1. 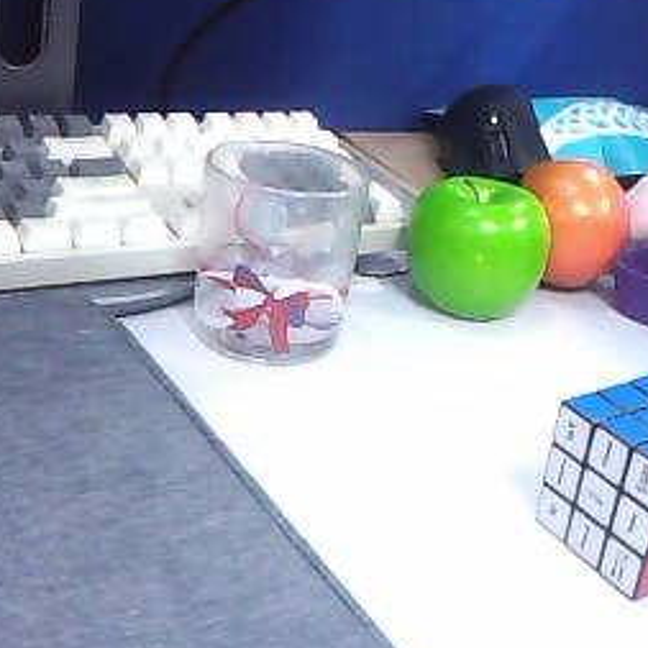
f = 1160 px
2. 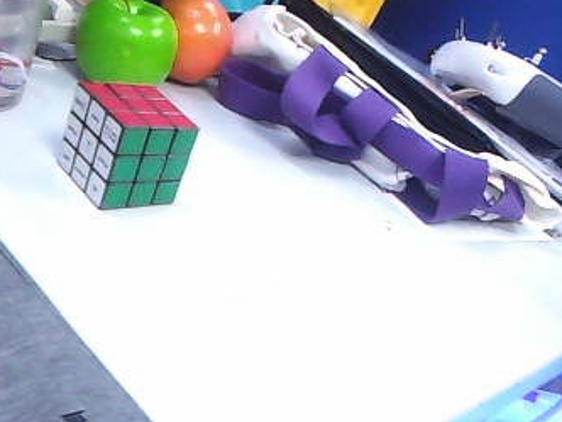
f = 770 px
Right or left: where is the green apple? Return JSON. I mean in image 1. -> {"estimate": "right"}
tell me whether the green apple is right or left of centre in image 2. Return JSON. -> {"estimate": "left"}
